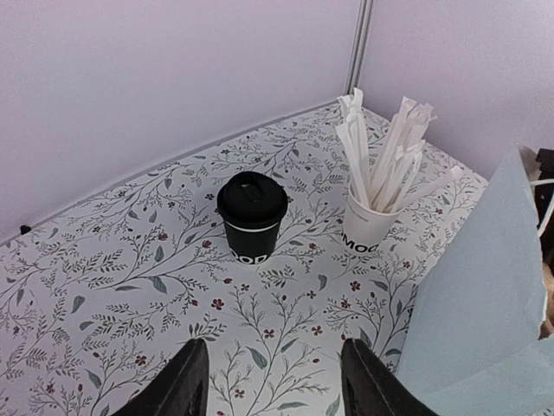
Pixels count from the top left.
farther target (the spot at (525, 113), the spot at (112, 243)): the spot at (525, 113)
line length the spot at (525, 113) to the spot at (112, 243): 37.5 inches
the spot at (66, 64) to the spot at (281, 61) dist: 19.4 inches
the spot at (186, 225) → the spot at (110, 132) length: 9.2 inches
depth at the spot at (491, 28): 20.0 inches
